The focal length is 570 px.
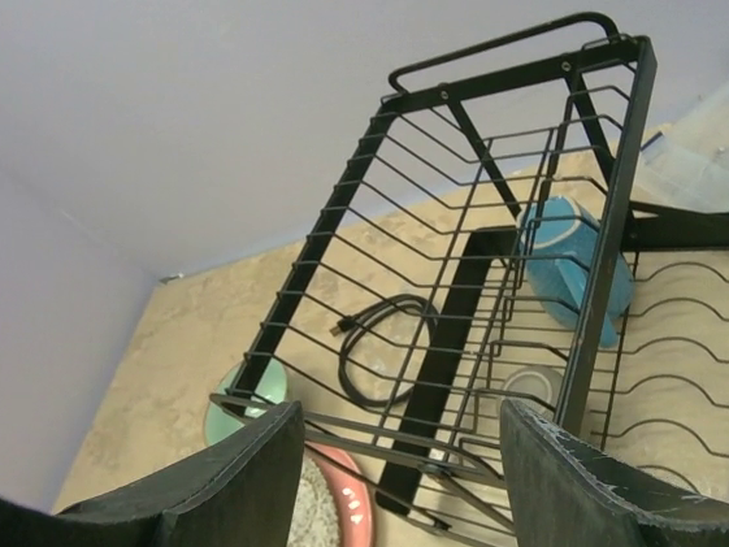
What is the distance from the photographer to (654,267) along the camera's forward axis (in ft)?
1.549

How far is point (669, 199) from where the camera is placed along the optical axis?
489 mm

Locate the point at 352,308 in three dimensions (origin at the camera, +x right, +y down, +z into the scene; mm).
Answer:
(-13, 43, 706)

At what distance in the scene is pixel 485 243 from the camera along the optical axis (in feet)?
1.840

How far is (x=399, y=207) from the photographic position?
699 mm

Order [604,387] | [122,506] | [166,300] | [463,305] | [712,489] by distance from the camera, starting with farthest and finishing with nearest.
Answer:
[166,300]
[463,305]
[604,387]
[712,489]
[122,506]

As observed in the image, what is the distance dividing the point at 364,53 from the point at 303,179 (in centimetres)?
22.2

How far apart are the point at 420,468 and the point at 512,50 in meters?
0.472

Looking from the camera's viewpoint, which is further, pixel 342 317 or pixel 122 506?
pixel 342 317

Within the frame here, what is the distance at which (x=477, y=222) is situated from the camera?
0.663 meters

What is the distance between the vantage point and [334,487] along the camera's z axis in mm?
548

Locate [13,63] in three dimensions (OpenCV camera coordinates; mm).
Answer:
(-433, -261, 721)

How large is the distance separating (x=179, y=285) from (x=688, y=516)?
1005 mm

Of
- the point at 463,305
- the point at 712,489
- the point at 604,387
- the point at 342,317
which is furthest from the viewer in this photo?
the point at 342,317

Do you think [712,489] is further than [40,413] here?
No

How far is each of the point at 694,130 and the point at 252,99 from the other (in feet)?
1.602

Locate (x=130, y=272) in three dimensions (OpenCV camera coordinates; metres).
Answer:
(-0.413, -0.003, 1.032)

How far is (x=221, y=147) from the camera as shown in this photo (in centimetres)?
76.5

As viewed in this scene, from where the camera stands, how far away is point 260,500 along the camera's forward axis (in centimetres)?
10.2

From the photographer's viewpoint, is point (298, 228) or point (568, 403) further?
point (298, 228)

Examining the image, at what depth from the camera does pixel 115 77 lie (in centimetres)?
70.8

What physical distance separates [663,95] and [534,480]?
1.932 ft

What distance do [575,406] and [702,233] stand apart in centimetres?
30.0
